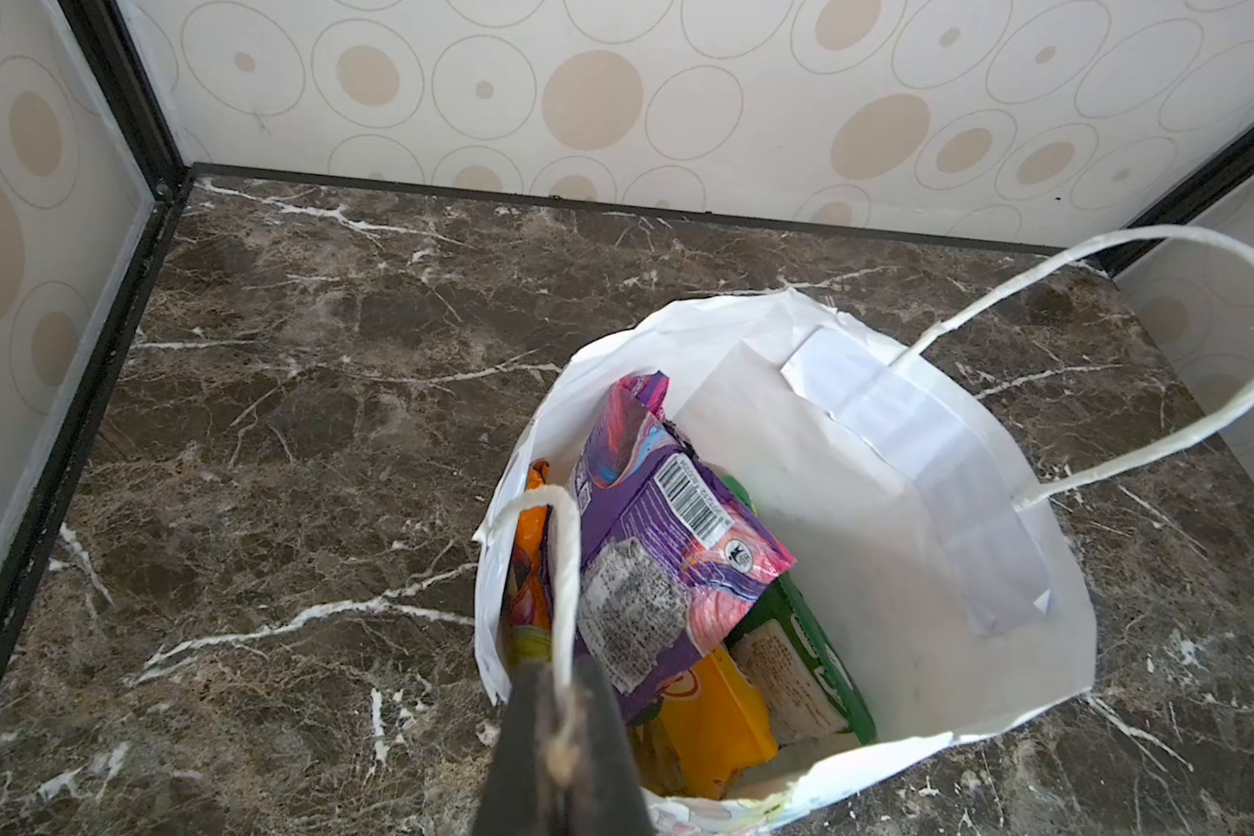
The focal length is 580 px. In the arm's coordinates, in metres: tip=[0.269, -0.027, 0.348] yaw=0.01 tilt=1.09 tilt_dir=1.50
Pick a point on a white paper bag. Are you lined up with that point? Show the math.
White paper bag: pixel (899, 492)
Going straight down, the gripper lands at: (470, 776)
Offset right in the image ≈ 0.193 m
Offset up in the image ≈ 0.101 m
Image right, in the arm's axes = (cos(yaw), sin(yaw)) = (cos(0.01), sin(0.01)) = (1.000, 0.010)
Image up, in the arm's axes = (-sin(yaw), cos(yaw)) = (-0.010, 1.000)
Move = offset right · image right + offset up · image up = 0.193 · (1.000, 0.010) + 0.101 · (-0.010, 1.000) = (0.192, 0.103) m
Target = tip + move = (0.269, -0.027) + (0.192, 0.103) = (0.461, 0.076) m
Length of the move = √(0.192² + 0.103²) = 0.218 m
Lined up (within 0.02 m)? 0.218 ≥ 0.02, so no
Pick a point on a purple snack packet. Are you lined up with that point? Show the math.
Purple snack packet: pixel (684, 557)
Going straight down, the gripper lands at: (470, 776)
Offset right in the image ≈ 0.071 m
Offset up in the image ≈ 0.061 m
Image right, in the arm's axes = (cos(yaw), sin(yaw)) = (cos(0.01), sin(0.01)) = (1.000, 0.010)
Image up, in the arm's axes = (-sin(yaw), cos(yaw)) = (-0.010, 1.000)
Move = offset right · image right + offset up · image up = 0.071 · (1.000, 0.010) + 0.061 · (-0.010, 1.000) = (0.070, 0.062) m
Target = tip + move = (0.269, -0.027) + (0.070, 0.062) = (0.339, 0.035) m
Length of the move = √(0.070² + 0.062²) = 0.094 m
Lined up (within 0.02 m)? 0.094 ≥ 0.02, so no
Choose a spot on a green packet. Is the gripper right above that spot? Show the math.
Green packet: pixel (783, 651)
Going straight down, the gripper lands at: (470, 776)
Offset right in the image ≈ 0.158 m
Offset up in the image ≈ 0.047 m
Image right, in the arm's axes = (cos(yaw), sin(yaw)) = (cos(0.01), sin(0.01)) = (1.000, 0.010)
Image up, in the arm's axes = (-sin(yaw), cos(yaw)) = (-0.010, 1.000)
Move = offset right · image right + offset up · image up = 0.158 · (1.000, 0.010) + 0.047 · (-0.010, 1.000) = (0.158, 0.049) m
Target = tip + move = (0.269, -0.027) + (0.158, 0.049) = (0.427, 0.022) m
Length of the move = √(0.158² + 0.049²) = 0.165 m
Lined up (within 0.02 m)? 0.165 ≥ 0.02, so no
